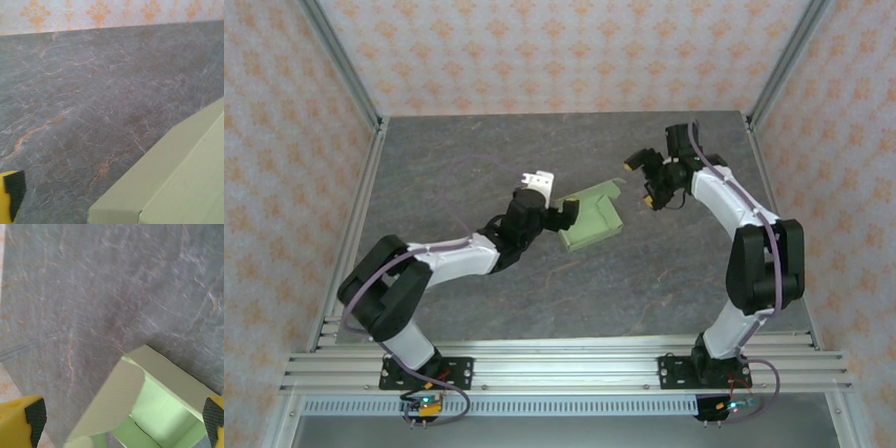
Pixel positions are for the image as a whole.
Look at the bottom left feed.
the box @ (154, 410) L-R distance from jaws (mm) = 44 to the right
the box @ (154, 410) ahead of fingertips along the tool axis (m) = 0.116
